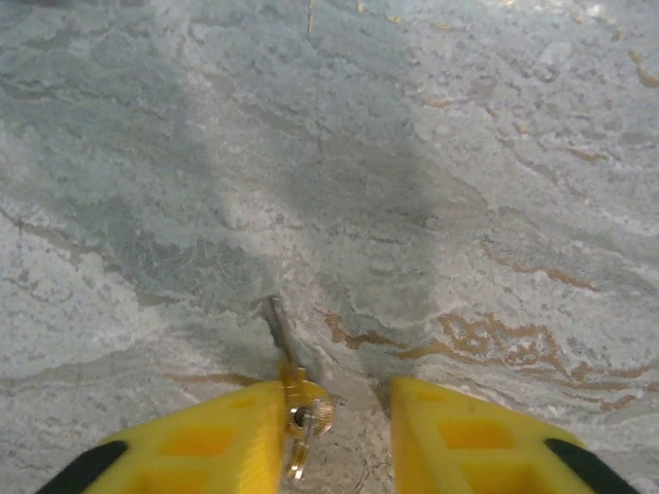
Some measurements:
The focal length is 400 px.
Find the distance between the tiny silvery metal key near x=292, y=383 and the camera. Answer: about 9.3 centimeters
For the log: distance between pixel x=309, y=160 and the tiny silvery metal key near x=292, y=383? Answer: about 5.1 centimeters
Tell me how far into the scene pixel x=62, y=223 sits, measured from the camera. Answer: about 9.5 centimeters
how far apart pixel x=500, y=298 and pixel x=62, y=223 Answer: about 10.4 centimeters
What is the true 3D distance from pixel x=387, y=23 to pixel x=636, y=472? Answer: about 11.6 centimeters
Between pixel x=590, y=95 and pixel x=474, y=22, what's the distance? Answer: about 3.0 centimeters
